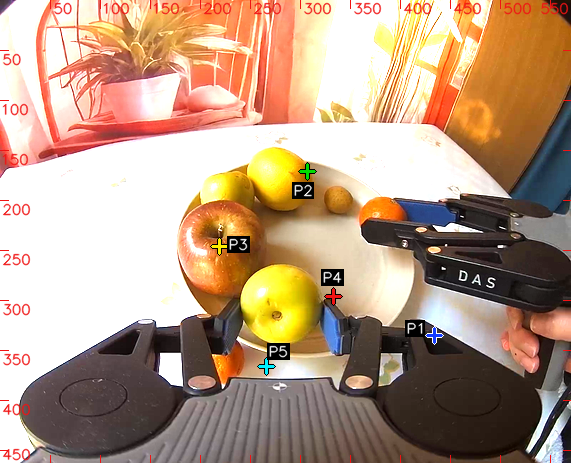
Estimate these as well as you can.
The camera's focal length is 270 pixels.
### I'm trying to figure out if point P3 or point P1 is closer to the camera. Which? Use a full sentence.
From the camera's viewpoint, the closer of point P3 and point P1 is point P1.

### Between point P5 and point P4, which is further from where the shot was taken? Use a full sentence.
Measured from the camera, the farther of point P4 and point P5 is point P4.

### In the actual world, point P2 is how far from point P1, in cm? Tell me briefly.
Straight-line distance, point P2 to point P1: 16.4 centimetres.

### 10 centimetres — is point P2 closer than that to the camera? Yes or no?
No.

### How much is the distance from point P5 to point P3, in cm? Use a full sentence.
The direct distance between point P5 and point P3 works out to 8.2 centimetres.

